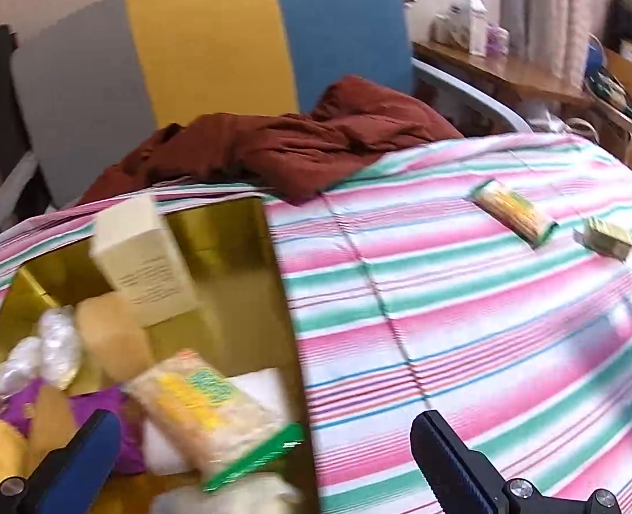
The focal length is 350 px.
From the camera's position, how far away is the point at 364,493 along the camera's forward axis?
17.7 centimetres

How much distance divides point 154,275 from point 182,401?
10.3 centimetres

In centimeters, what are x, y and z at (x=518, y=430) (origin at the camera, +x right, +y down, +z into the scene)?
(15.3, 11.6, 20.1)

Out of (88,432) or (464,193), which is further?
(464,193)

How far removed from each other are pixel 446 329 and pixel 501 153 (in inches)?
14.84

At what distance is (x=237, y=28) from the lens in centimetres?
74.8

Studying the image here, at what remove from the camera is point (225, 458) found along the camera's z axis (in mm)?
150

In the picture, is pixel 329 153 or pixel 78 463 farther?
pixel 329 153

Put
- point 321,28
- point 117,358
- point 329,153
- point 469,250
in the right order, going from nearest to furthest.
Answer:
point 117,358, point 469,250, point 329,153, point 321,28

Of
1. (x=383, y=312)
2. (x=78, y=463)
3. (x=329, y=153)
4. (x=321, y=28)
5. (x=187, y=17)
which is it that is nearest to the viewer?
(x=78, y=463)

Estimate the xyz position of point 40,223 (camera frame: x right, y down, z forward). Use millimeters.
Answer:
(-413, -69, 411)

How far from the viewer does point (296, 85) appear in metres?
0.87

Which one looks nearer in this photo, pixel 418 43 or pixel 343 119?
pixel 343 119

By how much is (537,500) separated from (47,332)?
329 mm

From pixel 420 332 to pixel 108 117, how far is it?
90.5 centimetres

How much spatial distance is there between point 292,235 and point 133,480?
0.26 metres

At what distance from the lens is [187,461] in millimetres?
163

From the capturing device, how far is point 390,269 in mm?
315

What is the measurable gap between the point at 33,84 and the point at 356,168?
0.91 m

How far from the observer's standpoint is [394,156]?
43.1 cm

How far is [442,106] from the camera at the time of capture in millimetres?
1367

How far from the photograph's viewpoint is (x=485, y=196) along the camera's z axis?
15.24 inches

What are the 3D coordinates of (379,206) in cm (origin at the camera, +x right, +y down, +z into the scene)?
(7.1, -5.7, 38.5)
